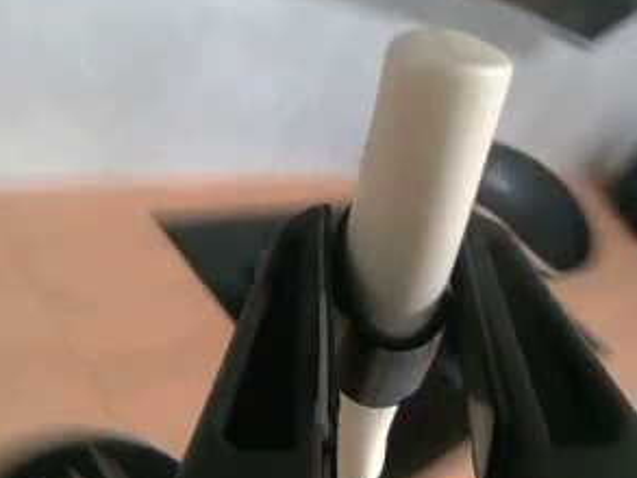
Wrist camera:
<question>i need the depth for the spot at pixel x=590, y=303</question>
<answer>1152 millimetres</answer>
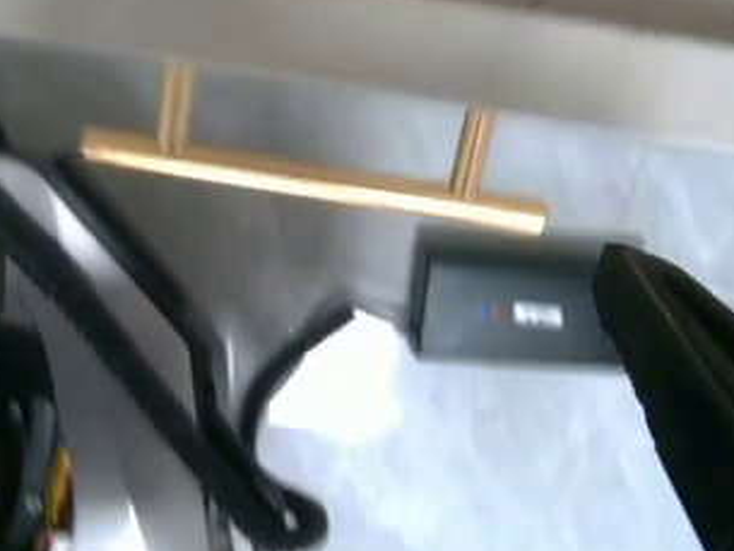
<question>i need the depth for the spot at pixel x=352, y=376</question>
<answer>770 millimetres</answer>
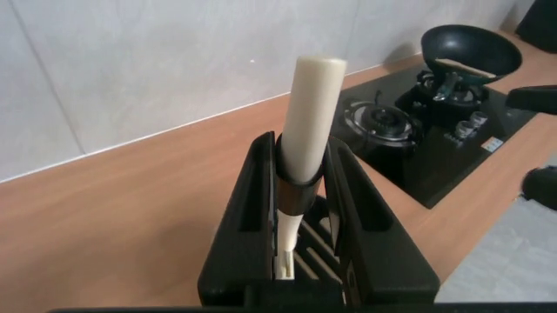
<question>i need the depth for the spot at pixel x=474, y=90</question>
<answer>783 millimetres</answer>
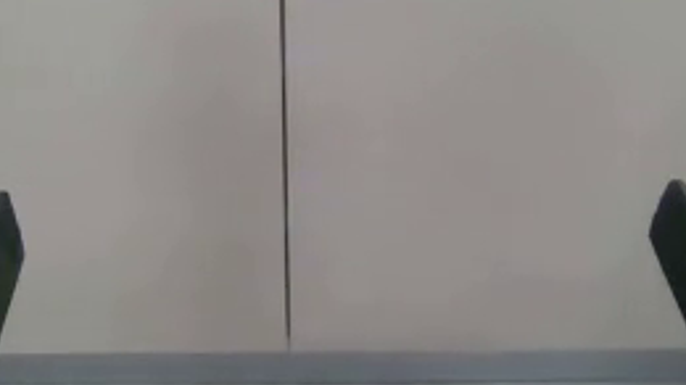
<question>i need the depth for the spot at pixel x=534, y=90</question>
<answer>661 millimetres</answer>
